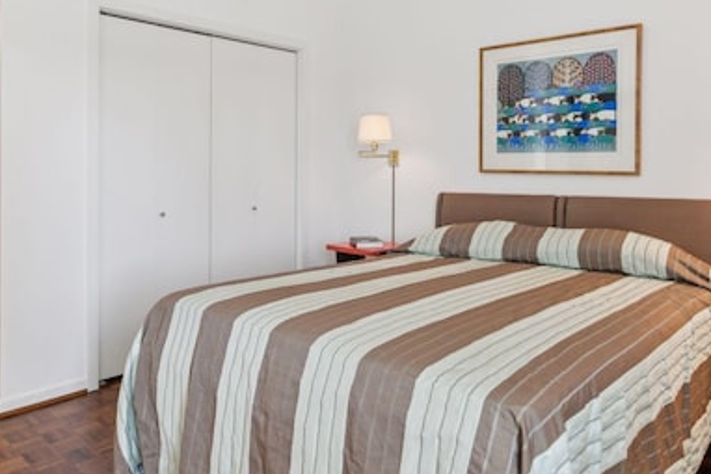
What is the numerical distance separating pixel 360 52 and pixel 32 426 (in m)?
3.04

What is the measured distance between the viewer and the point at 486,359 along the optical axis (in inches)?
59.1

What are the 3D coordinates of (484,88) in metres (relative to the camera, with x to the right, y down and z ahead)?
(0.76, -0.89, 3.54)

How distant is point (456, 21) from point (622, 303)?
86.0 inches

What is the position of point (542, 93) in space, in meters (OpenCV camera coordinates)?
(1.02, -0.80, 3.31)

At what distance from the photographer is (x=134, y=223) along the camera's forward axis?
3.23 m

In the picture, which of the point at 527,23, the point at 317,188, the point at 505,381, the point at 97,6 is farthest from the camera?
the point at 317,188

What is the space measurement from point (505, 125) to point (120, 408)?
251cm

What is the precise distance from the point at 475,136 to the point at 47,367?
2657mm

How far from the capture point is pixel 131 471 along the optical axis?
2.09m

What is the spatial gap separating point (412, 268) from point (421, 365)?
4.21 ft

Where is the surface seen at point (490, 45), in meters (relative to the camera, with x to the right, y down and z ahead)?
(0.79, -1.14, 3.50)

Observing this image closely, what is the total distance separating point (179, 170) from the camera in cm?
342

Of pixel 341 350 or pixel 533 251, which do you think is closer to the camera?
pixel 341 350

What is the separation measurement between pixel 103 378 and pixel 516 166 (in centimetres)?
256

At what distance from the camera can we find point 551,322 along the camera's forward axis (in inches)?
73.1

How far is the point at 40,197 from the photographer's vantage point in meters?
2.76

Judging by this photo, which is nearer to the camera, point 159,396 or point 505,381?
point 505,381

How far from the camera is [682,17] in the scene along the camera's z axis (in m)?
2.86

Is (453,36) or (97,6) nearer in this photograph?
(97,6)

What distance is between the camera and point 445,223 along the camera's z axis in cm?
368

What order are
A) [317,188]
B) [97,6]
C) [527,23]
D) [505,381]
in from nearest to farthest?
[505,381], [97,6], [527,23], [317,188]

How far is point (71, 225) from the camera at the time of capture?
2.90m
